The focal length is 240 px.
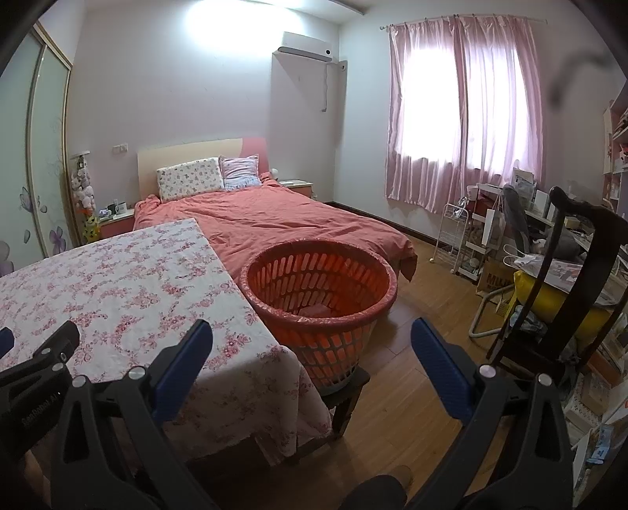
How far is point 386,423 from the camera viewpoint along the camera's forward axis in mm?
783

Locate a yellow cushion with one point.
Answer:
(543,302)

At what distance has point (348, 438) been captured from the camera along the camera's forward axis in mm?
732

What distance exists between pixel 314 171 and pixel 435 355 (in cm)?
339.4

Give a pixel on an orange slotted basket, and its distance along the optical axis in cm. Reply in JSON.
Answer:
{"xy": [320, 283], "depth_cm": 57.7}

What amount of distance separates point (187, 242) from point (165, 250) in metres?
0.058

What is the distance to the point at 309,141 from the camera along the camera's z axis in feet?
9.884

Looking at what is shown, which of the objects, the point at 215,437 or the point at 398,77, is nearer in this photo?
the point at 215,437

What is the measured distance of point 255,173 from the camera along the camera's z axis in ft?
8.147

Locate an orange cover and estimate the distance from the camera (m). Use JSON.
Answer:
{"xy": [275, 224], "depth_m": 1.420}

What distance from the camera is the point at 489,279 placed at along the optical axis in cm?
148.1

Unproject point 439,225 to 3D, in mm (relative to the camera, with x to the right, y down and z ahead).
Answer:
(1365, -334, 2336)

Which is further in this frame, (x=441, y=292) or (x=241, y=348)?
(x=441, y=292)

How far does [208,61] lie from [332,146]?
2.095 m

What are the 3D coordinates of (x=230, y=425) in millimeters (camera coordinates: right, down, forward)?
(-104, 215, 239)

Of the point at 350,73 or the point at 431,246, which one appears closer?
the point at 431,246

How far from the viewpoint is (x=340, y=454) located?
0.671 meters

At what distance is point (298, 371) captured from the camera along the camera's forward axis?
0.260m

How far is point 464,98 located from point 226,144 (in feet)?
8.229

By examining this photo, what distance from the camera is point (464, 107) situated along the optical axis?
160.5cm
